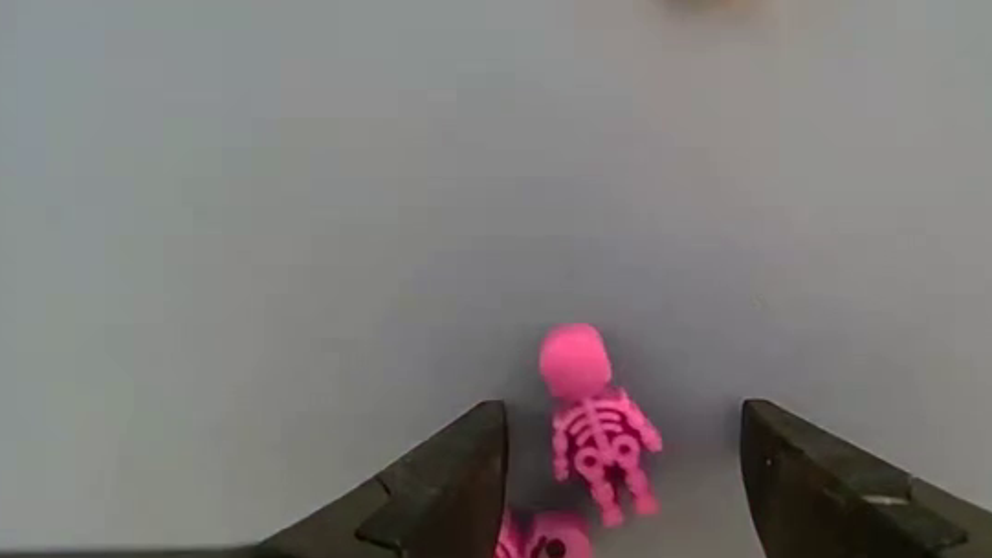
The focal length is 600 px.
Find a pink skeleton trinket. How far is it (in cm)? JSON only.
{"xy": [604, 432], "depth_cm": 9.7}
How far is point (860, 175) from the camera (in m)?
0.10
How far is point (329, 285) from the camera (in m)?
0.10
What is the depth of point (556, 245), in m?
0.10
